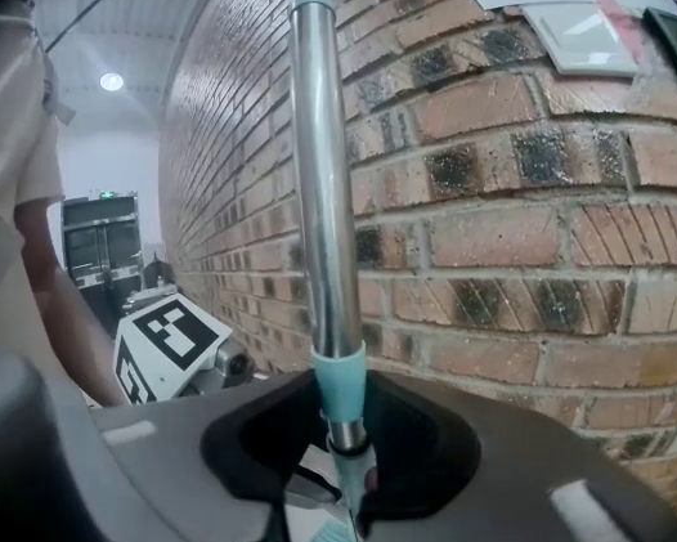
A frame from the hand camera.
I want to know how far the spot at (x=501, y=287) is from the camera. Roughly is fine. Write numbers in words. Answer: six inches
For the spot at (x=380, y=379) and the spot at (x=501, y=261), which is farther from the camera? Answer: the spot at (x=501, y=261)
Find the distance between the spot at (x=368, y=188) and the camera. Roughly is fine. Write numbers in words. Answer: eight inches
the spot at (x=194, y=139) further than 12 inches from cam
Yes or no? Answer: yes
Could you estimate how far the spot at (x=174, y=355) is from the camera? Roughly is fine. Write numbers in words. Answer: four inches
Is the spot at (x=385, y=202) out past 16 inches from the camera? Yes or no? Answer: no
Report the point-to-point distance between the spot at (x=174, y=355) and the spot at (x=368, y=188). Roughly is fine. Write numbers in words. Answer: nine inches
